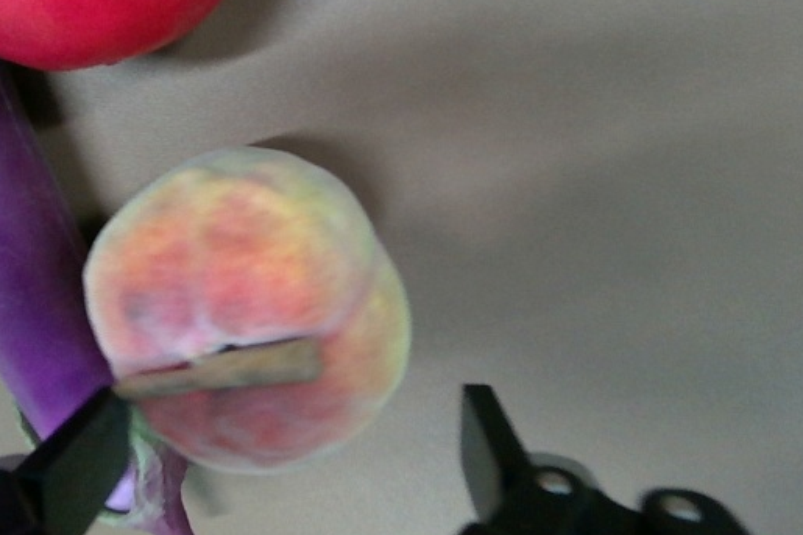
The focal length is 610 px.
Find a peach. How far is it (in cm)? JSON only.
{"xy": [248, 248], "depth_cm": 12.3}
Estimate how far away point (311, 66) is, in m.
0.168
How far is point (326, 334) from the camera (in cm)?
12.6
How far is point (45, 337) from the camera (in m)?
0.158
